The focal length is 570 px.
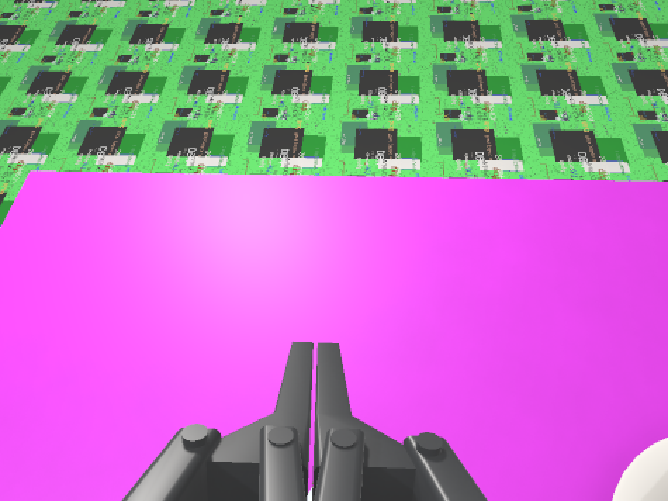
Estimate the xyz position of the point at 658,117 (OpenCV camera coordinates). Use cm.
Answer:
(100.8, -41.3, 178.1)

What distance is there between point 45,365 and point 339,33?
1966 mm

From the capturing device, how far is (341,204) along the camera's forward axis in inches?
18.35

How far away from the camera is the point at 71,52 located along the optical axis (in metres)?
2.14

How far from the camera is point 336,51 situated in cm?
206.1

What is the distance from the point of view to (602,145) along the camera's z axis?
172.2 centimetres

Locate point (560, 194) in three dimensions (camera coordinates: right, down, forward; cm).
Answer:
(18.3, -4.5, 46.2)

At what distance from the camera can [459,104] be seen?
1859 millimetres

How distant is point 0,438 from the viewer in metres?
0.36

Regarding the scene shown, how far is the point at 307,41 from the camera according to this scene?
2.10 meters

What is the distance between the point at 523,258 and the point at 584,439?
0.443 ft

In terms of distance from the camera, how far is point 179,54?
2.10 m

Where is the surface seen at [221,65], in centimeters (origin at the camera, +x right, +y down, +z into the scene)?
(-41.0, -67.4, 204.5)

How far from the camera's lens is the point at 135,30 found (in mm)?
2205
